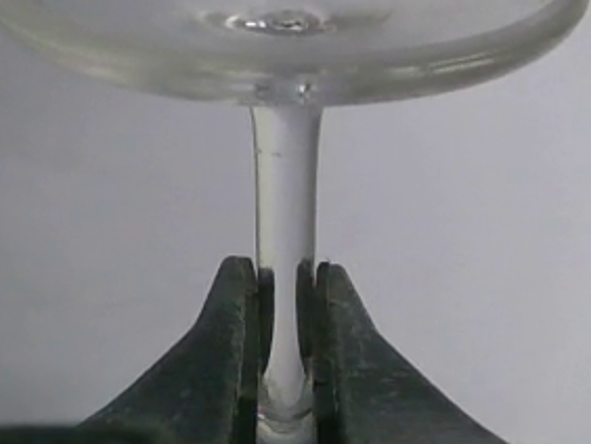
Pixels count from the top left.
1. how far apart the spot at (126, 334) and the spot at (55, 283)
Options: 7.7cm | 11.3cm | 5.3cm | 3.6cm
7.7cm
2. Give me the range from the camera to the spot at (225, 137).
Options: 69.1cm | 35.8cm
69.1cm
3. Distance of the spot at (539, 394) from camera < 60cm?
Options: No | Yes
No
